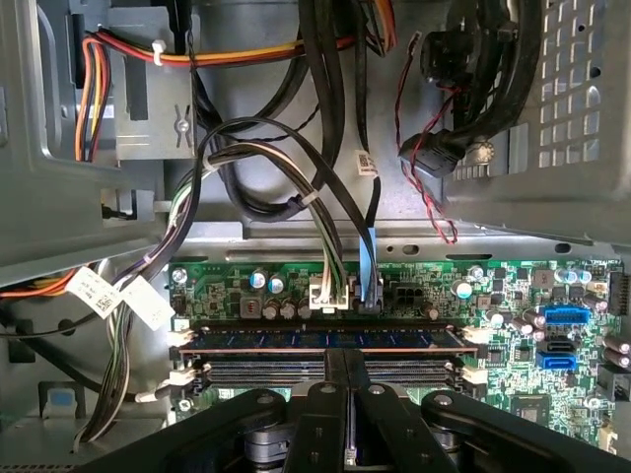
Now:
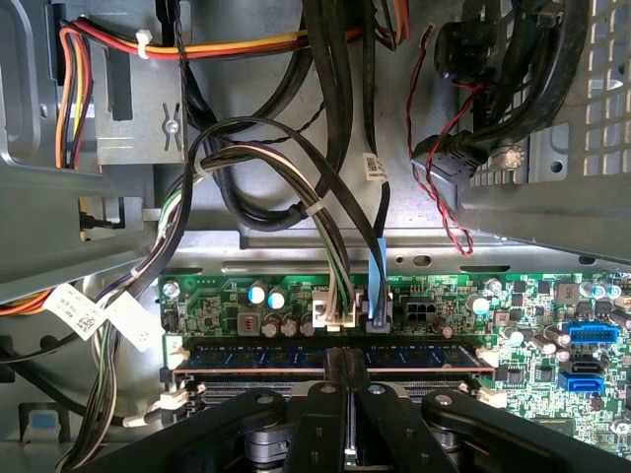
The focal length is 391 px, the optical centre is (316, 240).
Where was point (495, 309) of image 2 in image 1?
[477, 294]
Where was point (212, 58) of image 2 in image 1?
[219, 65]
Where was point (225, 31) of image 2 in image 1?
[229, 40]
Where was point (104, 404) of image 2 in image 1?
[117, 381]
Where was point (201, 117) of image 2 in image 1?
[209, 118]
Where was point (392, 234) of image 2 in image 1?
[383, 225]
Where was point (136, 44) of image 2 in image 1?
[152, 53]
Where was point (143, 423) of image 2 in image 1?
[154, 398]
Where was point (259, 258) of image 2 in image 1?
[260, 247]
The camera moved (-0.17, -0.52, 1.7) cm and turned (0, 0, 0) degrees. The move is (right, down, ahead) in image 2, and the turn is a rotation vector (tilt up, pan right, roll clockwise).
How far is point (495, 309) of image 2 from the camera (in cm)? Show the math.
In image 1: (477, 294)
Lens distortion: small
Corrected for the turn = (477, 294) rotated by (0, 0, 0) degrees = (477, 294)
Disparity in x = 477 - 495 = -18 px
Pixels from centre = 477 - 316 = 161 px
Depth = (focal length × move right - pixels from centre × move ahead) / disparity = (391 × (-0.17) - 161 × 1.7) / (-18) = (-66.47 - 273.7) / (-18) = -340.17 / (-18) = 18.9 cm
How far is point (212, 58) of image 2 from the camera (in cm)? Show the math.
In image 1: (219, 65)
Lens distortion: small
Corrected for the turn = (219, 65) rotated by (0, 0, 0) degrees = (219, 65)
Disparity in x = 219 - 212 = 7 px, too small to triangulate
Depth ≈ 13.0 cm
